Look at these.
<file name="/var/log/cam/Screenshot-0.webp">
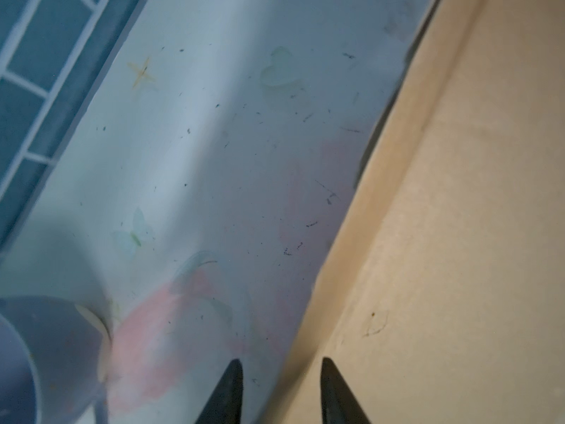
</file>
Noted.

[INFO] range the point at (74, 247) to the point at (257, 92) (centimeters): 23.3
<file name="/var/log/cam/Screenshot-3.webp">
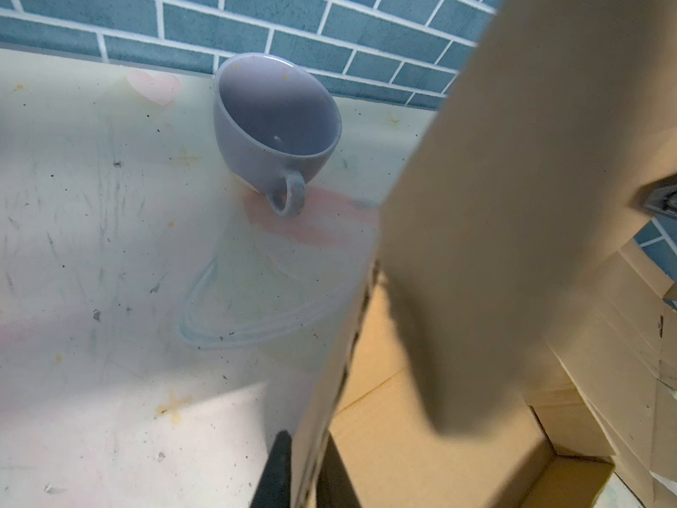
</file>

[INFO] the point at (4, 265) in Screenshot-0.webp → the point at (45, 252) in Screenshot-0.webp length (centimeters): 6.0
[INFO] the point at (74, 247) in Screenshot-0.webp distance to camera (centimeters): 23.8
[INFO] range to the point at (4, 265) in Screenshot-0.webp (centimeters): 25.2
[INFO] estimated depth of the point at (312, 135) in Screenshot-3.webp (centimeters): 31.3
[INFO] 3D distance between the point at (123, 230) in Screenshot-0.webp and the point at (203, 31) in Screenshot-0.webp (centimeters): 19.3
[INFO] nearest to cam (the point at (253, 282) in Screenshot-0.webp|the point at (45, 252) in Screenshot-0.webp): point at (253, 282) in Screenshot-0.webp
